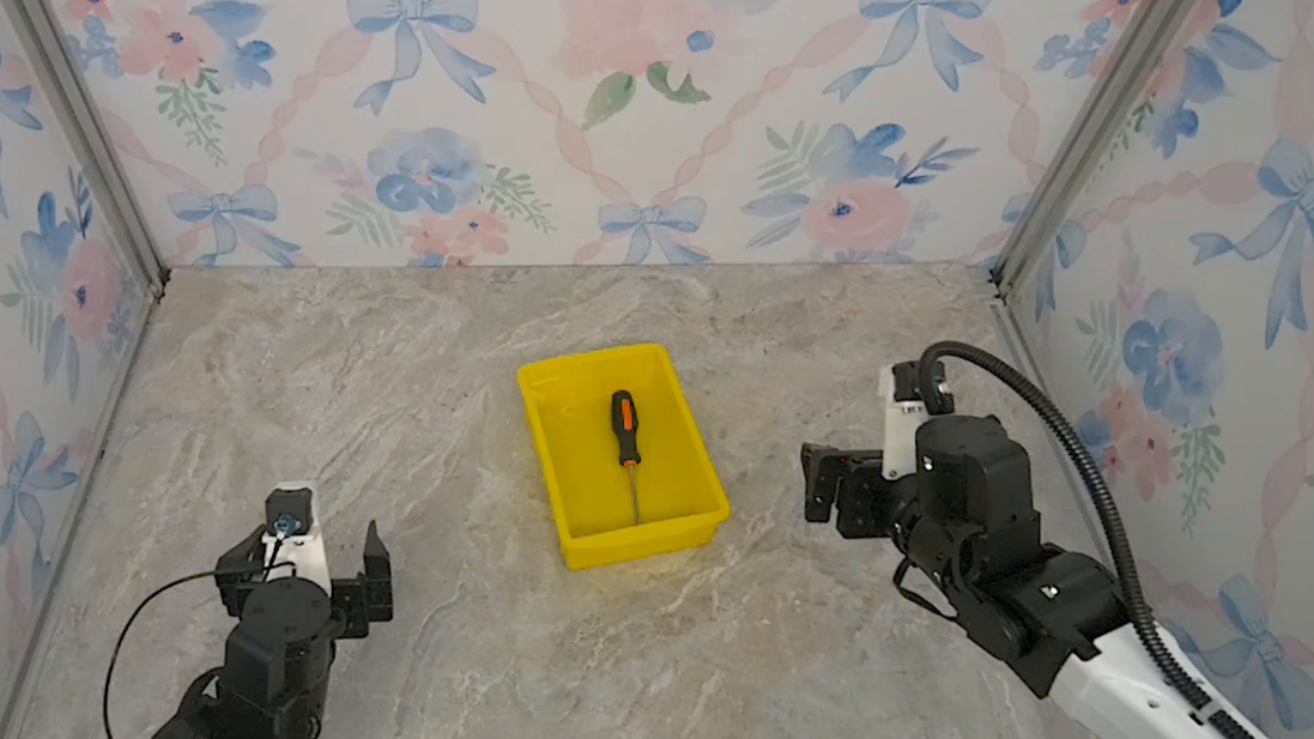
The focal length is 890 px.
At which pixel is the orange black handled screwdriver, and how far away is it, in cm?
(627, 419), 103.8 cm
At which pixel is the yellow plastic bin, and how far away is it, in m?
(601, 507), 0.993 m
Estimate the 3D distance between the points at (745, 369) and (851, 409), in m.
0.13
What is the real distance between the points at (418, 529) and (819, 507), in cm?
44.0
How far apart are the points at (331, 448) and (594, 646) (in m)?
0.38
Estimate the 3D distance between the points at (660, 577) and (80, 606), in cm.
60.6
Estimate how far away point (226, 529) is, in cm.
98.9
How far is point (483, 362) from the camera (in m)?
1.13
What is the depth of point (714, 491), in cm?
93.5
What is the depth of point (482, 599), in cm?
94.0
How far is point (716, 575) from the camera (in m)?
0.95
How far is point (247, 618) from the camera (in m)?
0.59
